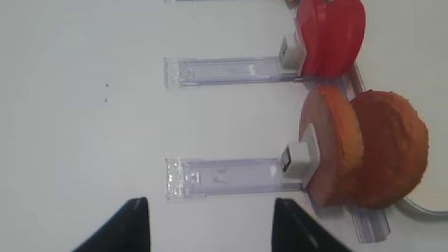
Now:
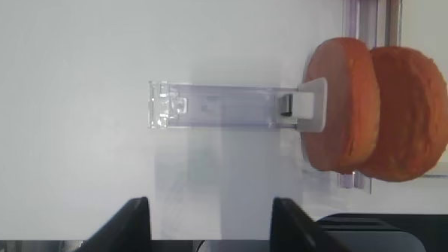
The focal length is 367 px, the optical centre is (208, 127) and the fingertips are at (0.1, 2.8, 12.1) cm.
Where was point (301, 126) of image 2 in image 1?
[305, 178]
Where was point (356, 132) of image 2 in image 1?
[342, 136]
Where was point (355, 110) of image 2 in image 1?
[335, 120]
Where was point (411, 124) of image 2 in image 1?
[392, 134]
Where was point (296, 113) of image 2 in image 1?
[295, 158]
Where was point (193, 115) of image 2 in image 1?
[206, 185]
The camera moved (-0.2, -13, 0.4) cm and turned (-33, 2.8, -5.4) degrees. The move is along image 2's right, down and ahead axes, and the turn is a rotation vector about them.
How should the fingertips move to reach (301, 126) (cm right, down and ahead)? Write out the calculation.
Same point in image 1: (305, 178)
Lens distortion: small
With the camera's turn undone = (305, 178) rotated by (33, -2.8, 5.4) degrees = (298, -34)
Shift in y = -34 - 126 = -160 px
Pixels from centre = -34 - 127 = -161 px
Depth = (focal length * move down - pixels from centre * move ahead) / shift = (367 * (-13) - (-161) * 0.4) / (-160) = (-4771 - (-64.4)) / (-160) = -4706.6 / (-160) = 29.4 cm
Right of the camera = (x - centre x) * depth / focal length = (301 - 208) * 29.4 / 367 = 7.5 cm
Down from the camera = (y - centre y) * depth / focal length = (126 - 127) * 29.4 / 367 = -0.1 cm
From the fingertips = (right, down, depth) - fingertips = (7.5, -0.1, 29.4) - (0.1, 2.8, 12.1) = (7.4, -2.9, 17.3) cm
Would the fingertips close on that exact spot? no
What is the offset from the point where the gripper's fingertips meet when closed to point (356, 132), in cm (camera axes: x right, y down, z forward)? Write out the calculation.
Same point in image 1: (342, 136)
Lens distortion: small
With the camera's turn undone = (342, 136) rotated by (33, -2.8, 5.4) degrees = (351, -81)
Shift in y = -81 - 132 = -213 px
Pixels from centre = -81 - 127 = -208 px
Depth = (focal length * move down - pixels from centre * move ahead) / shift = (367 * (-13) - (-208) * 0.4) / (-213) = (-4771 - (-83.2)) / (-213) = -4687.8 / (-213) = 22.0 cm
Right of the camera = (x - centre x) * depth / focal length = (356 - 208) * 22.0 / 367 = 8.9 cm
Down from the camera = (y - centre y) * depth / focal length = (132 - 127) * 22.0 / 367 = 0.3 cm
From the fingertips = (right, down, depth) - fingertips = (8.9, 0.3, 22.0) - (0.1, 2.8, 12.1) = (8.8, -2.5, 9.9) cm
Would the fingertips close on that exact spot? no
